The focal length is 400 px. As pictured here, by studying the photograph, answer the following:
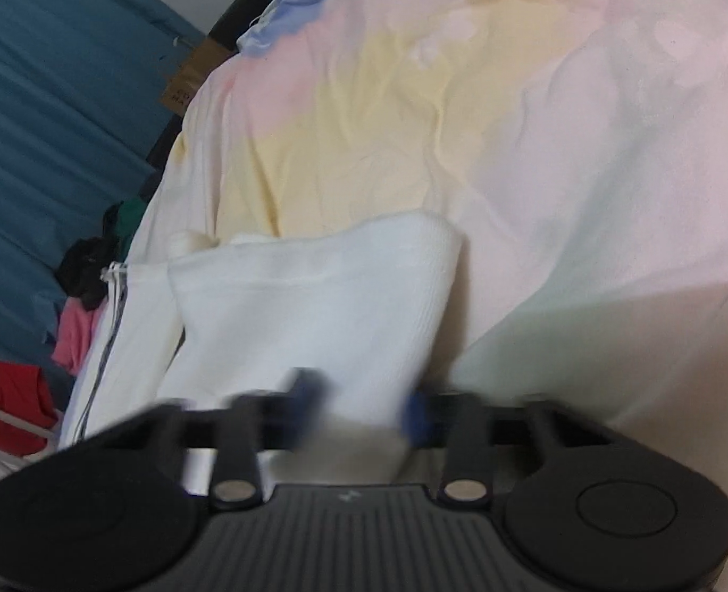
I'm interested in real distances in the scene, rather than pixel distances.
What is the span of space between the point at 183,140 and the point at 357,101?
1.196ft

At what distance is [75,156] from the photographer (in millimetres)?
1134

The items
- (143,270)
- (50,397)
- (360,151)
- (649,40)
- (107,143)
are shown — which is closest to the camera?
(649,40)

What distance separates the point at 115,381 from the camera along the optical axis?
336mm

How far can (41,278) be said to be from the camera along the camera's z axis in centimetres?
112.3

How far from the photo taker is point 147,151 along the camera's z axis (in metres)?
1.328

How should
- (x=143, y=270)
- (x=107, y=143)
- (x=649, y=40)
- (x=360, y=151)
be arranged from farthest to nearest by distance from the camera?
(x=107, y=143) > (x=143, y=270) > (x=360, y=151) > (x=649, y=40)

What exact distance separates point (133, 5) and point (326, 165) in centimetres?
168.7

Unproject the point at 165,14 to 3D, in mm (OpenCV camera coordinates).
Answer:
(-824, -1181, 1187)

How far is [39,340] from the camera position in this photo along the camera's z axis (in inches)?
44.19

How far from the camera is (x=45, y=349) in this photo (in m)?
1.141

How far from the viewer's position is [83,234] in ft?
4.006

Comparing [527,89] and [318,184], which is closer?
[527,89]

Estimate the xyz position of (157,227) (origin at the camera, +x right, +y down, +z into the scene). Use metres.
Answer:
(-0.253, -0.083, 0.432)

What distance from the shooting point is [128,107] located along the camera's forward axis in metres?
1.234

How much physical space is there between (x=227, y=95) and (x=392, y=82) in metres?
0.308

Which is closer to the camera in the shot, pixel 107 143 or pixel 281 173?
pixel 281 173

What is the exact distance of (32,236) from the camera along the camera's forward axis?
1083 millimetres

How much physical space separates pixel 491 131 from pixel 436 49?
0.340 feet

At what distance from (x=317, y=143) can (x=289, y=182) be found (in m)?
0.036

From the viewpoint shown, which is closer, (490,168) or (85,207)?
(490,168)

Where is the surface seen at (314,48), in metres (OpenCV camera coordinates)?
(-0.053, -0.274, 0.374)

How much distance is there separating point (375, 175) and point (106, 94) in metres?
1.550
